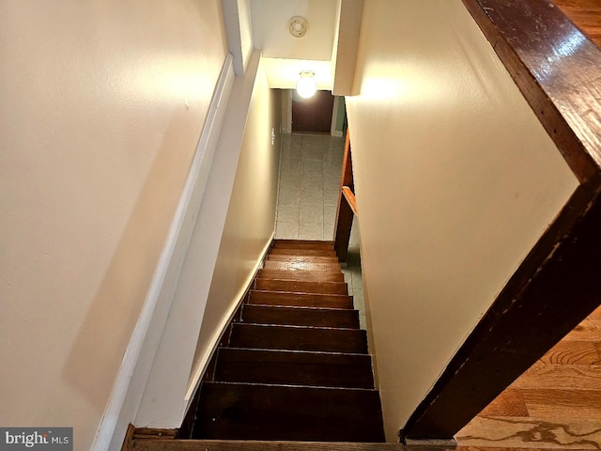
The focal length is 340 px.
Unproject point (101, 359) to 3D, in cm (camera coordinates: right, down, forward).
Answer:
(-40, 27, 69)

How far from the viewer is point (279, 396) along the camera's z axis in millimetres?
1308

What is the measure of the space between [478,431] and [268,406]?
2.35 ft

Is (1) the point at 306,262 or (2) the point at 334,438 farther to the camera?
(1) the point at 306,262

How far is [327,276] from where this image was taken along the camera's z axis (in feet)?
10.2

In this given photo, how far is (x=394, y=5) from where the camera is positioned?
121 cm

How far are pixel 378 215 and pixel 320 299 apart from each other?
1.11 metres

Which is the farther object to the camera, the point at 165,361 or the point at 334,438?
the point at 334,438

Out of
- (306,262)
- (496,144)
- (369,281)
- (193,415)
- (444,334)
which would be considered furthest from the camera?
(306,262)

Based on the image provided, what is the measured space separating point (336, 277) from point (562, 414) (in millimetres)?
2234

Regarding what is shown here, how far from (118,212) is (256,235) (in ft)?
6.50

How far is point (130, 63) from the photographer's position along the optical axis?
28.4 inches

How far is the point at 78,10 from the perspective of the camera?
0.55 meters

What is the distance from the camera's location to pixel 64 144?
0.52 m

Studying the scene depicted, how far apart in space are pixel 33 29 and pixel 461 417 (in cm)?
106

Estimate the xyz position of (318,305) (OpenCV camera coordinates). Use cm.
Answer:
(13, 55, 233)

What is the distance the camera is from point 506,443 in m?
0.88

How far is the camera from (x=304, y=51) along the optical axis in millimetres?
2471

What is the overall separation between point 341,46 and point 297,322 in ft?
5.57

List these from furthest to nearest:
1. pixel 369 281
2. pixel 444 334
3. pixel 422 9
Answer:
pixel 369 281, pixel 422 9, pixel 444 334

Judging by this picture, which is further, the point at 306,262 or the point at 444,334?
the point at 306,262

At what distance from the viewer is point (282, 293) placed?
239 cm

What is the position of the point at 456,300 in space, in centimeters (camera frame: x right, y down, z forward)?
(28, 14, 62)
